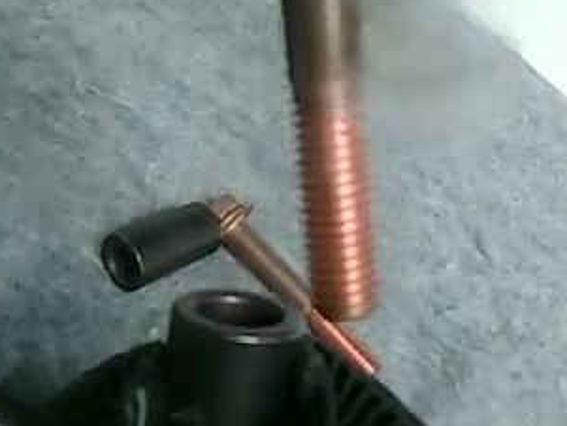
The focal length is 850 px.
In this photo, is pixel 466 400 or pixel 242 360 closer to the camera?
pixel 242 360

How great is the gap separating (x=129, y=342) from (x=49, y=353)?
0.02m

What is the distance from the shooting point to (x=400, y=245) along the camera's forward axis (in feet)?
1.04

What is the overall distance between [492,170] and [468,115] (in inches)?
1.42

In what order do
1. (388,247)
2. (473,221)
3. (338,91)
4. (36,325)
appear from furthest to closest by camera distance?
(473,221) > (388,247) > (36,325) > (338,91)

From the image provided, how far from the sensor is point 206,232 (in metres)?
0.26

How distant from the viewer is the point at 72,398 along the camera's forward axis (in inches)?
4.32

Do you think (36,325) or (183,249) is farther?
(183,249)

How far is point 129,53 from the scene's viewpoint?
0.32 metres

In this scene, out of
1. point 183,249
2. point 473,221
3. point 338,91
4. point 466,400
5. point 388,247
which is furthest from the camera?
point 473,221

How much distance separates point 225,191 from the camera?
0.29 metres

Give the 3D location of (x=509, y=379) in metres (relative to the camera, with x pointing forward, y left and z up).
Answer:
(0.298, -0.079, -0.058)

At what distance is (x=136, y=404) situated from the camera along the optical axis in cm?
11.6

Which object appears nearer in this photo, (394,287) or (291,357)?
(291,357)

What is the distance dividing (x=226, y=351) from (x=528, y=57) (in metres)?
0.41

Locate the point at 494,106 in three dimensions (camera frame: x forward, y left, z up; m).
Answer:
(0.424, -0.105, 0.053)

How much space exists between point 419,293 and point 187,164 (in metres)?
0.10

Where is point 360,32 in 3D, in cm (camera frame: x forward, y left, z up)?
(10.3, -0.9, 2.2)

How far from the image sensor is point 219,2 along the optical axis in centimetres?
37.1

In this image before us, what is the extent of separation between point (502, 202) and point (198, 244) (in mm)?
166

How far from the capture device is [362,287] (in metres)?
0.10

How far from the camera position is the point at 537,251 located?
359 millimetres

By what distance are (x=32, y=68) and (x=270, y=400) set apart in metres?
0.20
